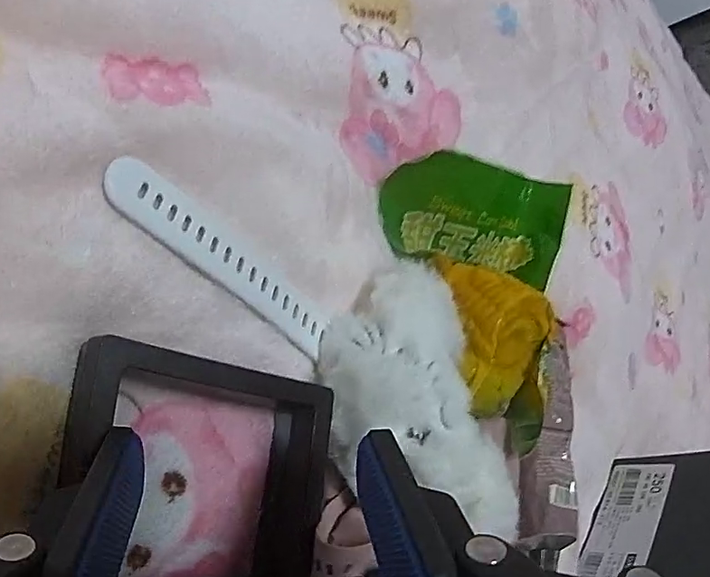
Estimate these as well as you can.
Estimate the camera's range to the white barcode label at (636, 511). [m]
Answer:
Approximately 0.328 metres
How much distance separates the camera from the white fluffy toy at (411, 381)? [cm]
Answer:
Approximately 17.8 centimetres
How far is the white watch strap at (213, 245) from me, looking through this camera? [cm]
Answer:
Approximately 16.5 centimetres
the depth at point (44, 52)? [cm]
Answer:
Approximately 12.9 centimetres
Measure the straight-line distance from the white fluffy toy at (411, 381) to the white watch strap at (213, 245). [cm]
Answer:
Approximately 7.6 centimetres
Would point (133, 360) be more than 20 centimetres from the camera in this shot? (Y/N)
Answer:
N
